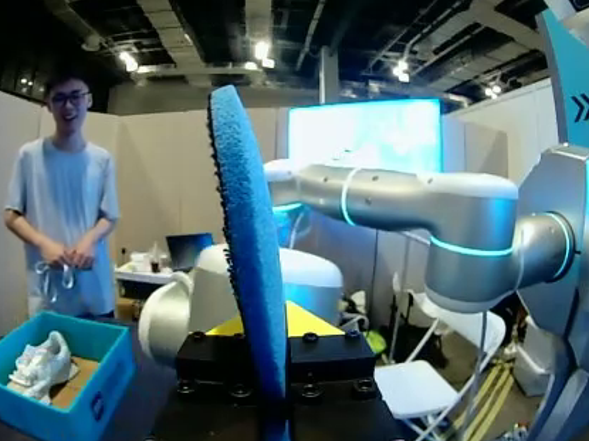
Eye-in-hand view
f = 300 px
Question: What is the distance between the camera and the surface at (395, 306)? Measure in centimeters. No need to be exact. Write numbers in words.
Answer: Two hundred twenty-three centimetres.

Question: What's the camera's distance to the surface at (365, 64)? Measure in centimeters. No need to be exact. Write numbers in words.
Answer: Five hundred fifty-seven centimetres.

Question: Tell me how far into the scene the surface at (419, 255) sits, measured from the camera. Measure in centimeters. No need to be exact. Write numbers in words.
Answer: Two hundred thirty-one centimetres.

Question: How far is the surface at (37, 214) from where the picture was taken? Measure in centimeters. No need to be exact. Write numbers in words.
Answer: Eighty centimetres.

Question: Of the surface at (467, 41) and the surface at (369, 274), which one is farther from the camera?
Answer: The surface at (467, 41).

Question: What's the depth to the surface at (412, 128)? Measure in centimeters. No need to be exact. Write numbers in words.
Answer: One hundred sixty-three centimetres.

